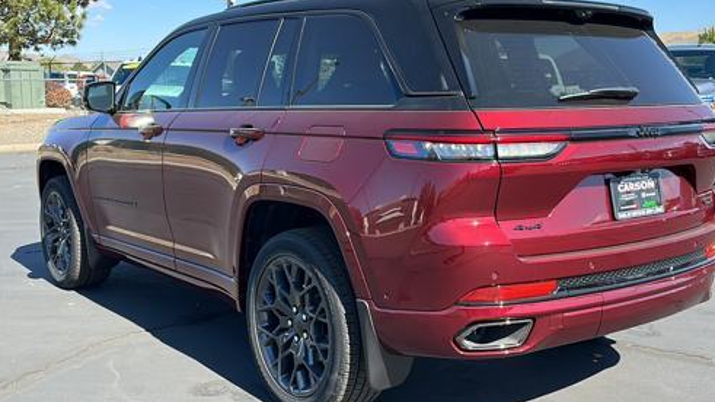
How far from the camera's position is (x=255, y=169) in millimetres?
3834

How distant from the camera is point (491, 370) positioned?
4411mm

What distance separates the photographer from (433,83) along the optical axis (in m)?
3.17

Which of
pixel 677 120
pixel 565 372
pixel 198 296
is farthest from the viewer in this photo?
pixel 198 296

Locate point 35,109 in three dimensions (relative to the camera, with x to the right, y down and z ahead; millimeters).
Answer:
(-11789, -3340, 29674)

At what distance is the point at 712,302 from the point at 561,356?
1.71 m

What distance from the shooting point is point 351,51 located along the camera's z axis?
363 centimetres

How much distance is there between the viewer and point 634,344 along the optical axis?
477 centimetres

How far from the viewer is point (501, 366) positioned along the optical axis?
447 cm

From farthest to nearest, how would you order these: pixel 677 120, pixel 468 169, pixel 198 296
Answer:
pixel 198 296 > pixel 677 120 > pixel 468 169

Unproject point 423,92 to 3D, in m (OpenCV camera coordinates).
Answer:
(0.26, -0.43, 3.17)

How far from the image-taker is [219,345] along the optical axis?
4.87 meters

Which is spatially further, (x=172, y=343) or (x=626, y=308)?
(x=172, y=343)

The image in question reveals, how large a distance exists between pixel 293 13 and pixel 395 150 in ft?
4.22

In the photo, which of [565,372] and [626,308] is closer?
[626,308]

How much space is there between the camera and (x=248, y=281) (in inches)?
161

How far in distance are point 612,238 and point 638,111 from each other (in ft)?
1.95

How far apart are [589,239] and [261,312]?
167cm

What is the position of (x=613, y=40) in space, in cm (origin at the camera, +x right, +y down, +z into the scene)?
(122, -77, 376)

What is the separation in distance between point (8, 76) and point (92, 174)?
2679cm

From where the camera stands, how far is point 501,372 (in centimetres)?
438

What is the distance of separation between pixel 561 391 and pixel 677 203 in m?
1.16

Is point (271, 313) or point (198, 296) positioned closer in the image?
point (271, 313)
